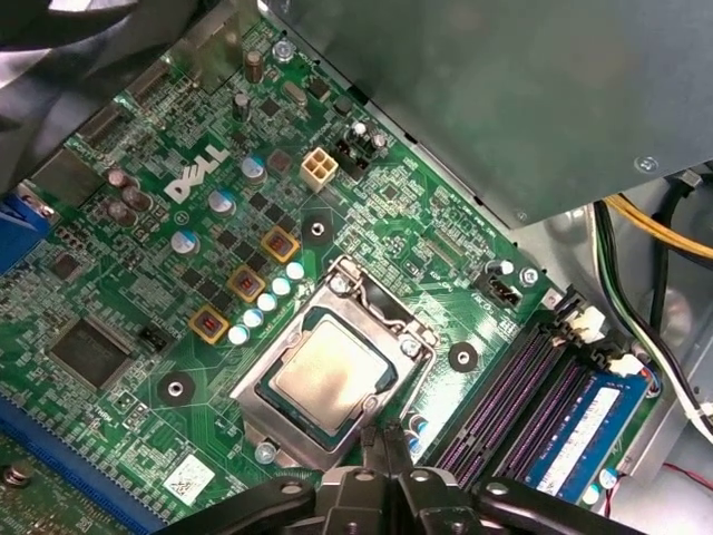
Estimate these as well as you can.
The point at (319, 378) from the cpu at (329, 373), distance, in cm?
0.4
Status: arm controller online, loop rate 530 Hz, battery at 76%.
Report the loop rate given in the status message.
530 Hz
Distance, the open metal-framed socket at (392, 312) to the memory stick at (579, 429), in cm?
8.1
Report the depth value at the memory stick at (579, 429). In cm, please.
16.2
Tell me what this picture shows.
It shows a black gripper over the open inside of a computer, with its main circuit board exposed.
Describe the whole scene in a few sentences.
The inside of a desktop computer is seen from above, with a green Dell circuit board full of components and a shiny processor held in a metal frame. A blue stick sits in one of the dark slots beside it, with bundled wires and grey metal panels around the board. Black gripper parts reach in from the bottom edge.
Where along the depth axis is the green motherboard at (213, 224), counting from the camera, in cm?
16.3
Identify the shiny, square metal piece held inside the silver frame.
It is a computer processor sitting in its socket.
